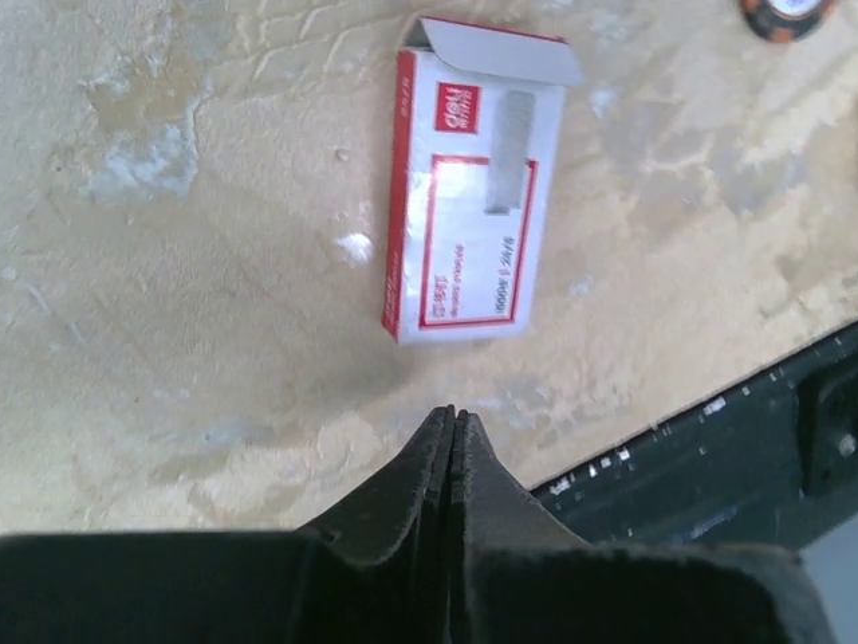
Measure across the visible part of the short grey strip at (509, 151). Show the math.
Actual span ≈ 2.8 cm
Edges: (501, 214), (517, 90)
Apparent span = √((517 - 501)² + (214 - 90)²) = 125 px
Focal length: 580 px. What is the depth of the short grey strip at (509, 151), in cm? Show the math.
Depth = focal length · actual span / apparent span = 580 · 2.8 / 125 = 13.0 cm
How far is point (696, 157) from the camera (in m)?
0.177
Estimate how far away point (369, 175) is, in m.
0.139
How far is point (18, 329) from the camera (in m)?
0.122
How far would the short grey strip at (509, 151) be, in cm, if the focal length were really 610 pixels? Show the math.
Depth = focal length · actual span / apparent span = 610 · 2.8 / 125 = 13.7 cm
